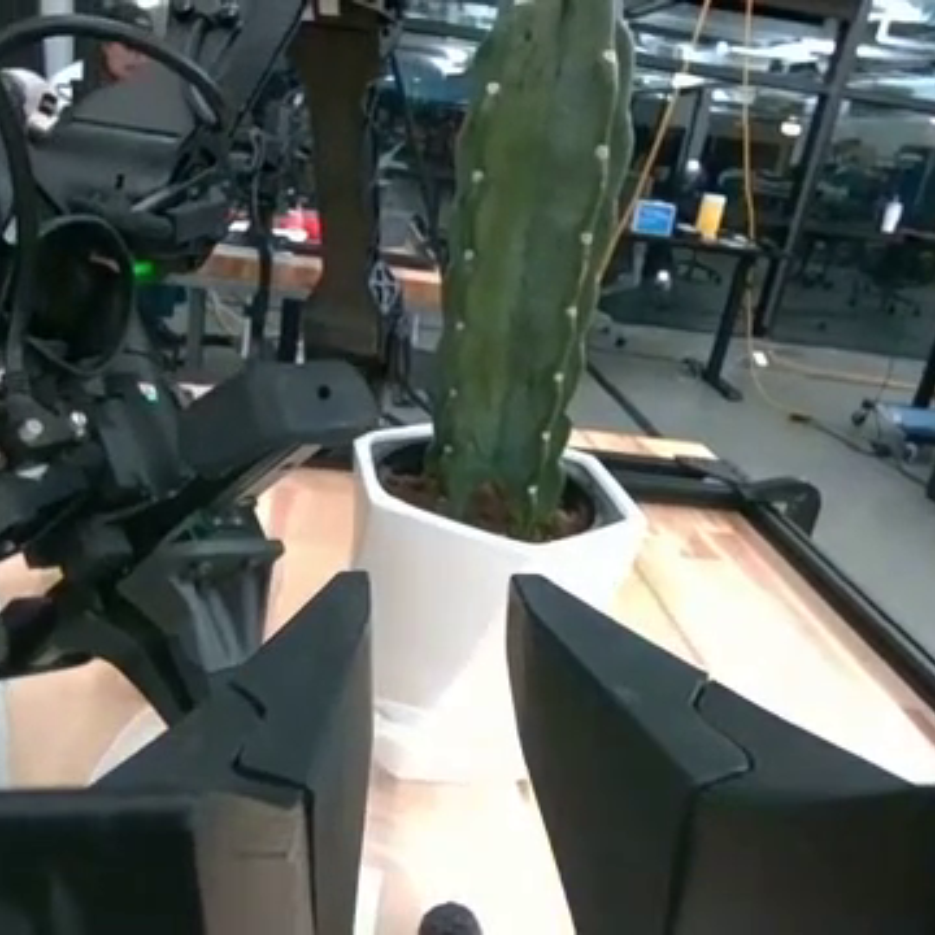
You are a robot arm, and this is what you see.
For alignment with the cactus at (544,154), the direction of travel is right.
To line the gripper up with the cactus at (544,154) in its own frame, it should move 5 centimeters right and 5 centimeters up.
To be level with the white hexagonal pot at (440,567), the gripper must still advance 23 centimeters.
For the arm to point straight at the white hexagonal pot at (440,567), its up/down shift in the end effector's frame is 11 centimeters down.
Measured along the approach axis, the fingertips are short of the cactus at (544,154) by 25 centimeters.
